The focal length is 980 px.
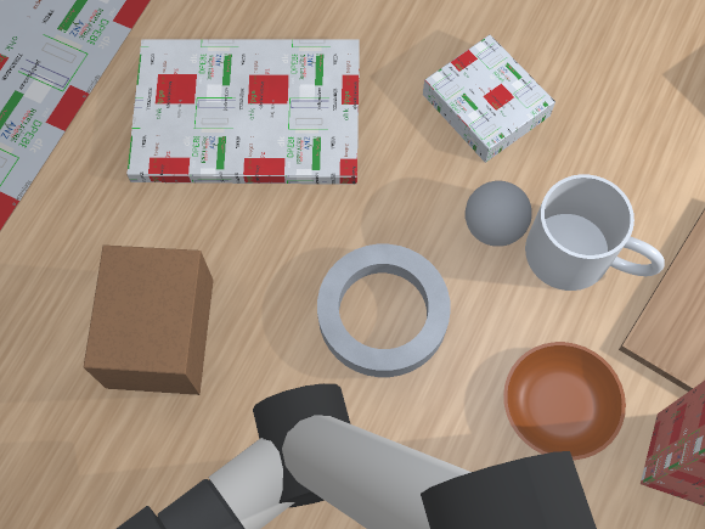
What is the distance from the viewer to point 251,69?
3.012 feet

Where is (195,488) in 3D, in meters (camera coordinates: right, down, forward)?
(-0.109, 0.155, 0.672)

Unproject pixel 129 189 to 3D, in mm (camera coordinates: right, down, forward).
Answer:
(-207, -70, 895)

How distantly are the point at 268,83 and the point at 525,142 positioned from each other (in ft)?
0.80

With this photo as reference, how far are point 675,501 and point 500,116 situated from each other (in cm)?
35.7

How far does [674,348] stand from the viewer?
2.744ft

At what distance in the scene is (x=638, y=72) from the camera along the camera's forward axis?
93.1 centimetres

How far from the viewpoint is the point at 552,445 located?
0.80m

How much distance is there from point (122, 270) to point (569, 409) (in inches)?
15.16

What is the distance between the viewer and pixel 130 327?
77.0 centimetres

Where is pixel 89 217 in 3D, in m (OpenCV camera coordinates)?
(-0.242, -0.044, 0.885)

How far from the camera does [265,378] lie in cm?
83.2

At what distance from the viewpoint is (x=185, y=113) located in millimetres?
903

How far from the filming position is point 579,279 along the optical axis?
82.9 centimetres

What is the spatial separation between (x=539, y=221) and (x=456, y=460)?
20.6 centimetres

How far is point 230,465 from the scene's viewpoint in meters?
0.68
